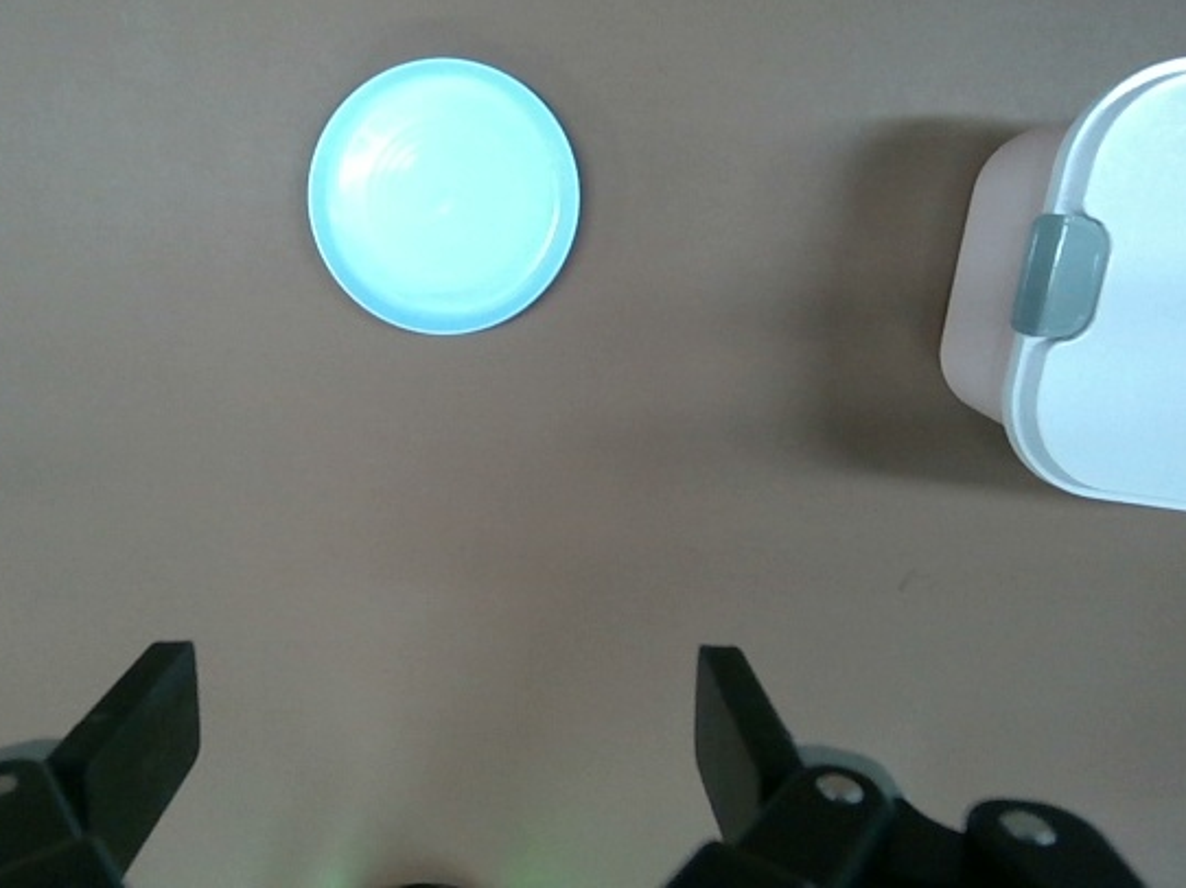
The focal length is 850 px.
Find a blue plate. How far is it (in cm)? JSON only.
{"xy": [445, 195], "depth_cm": 58.7}
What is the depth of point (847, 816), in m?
0.099
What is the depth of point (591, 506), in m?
0.637
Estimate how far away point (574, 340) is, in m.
0.613
